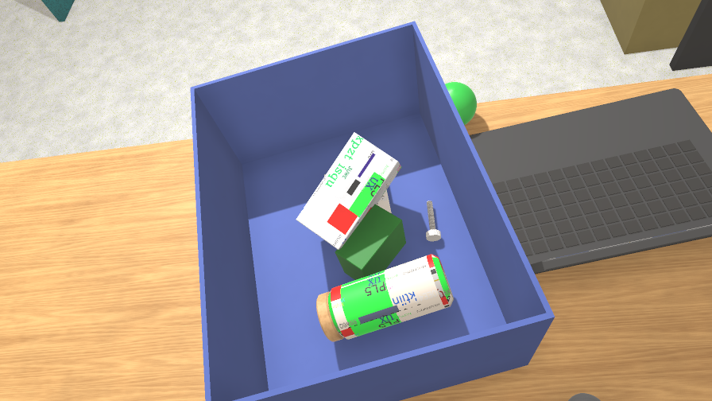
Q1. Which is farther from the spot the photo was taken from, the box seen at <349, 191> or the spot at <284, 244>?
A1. the spot at <284, 244>

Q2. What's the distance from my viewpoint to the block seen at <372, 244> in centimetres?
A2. 57.2 centimetres

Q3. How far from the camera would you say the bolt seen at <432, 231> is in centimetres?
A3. 61.9 centimetres

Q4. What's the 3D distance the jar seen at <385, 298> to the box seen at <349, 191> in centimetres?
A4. 12.9 centimetres

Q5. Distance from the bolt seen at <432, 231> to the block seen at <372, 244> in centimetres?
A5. 9.3 centimetres

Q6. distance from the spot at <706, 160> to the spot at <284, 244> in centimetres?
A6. 56.1 centimetres

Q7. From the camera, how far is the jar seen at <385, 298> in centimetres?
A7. 53.0 centimetres

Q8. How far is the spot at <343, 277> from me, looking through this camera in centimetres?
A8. 62.7 centimetres

